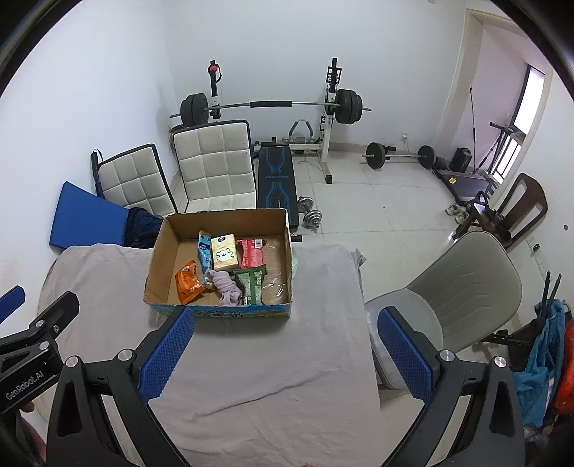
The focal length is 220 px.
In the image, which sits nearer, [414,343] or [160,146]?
[414,343]

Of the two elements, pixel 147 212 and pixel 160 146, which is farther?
pixel 160 146

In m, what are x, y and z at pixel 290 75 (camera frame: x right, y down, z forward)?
(0.079, -1.559, 1.611)

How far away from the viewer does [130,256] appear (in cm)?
60.3

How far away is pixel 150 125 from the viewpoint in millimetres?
1417

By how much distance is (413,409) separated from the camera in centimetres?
88.1

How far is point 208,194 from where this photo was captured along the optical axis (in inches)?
48.66

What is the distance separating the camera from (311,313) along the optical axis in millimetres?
538

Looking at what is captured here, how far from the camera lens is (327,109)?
1735 millimetres

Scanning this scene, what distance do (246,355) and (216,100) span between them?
1.959 metres

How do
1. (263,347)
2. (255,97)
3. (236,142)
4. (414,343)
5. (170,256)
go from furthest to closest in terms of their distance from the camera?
(255,97) → (236,142) → (170,256) → (263,347) → (414,343)

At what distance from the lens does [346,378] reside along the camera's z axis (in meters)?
0.441

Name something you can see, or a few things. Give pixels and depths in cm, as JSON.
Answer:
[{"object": "yellow tissue pack", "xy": [224, 252], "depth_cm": 58.3}, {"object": "orange packet", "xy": [187, 284], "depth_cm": 53.2}, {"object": "red pack", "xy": [251, 252], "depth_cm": 59.6}, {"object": "cloth-covered table", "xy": [273, 359], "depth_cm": 46.7}, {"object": "crumpled pink cloth", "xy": [226, 286], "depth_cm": 53.7}, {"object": "open cardboard box", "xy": [160, 259], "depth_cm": 52.8}]

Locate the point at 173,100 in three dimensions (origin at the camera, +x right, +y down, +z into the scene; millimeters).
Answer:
(-1104, -1455, 1694)

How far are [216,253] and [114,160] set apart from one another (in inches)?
36.30

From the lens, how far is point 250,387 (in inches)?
16.72

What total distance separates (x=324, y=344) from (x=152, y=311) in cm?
46.0

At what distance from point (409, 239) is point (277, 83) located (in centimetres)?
184.5
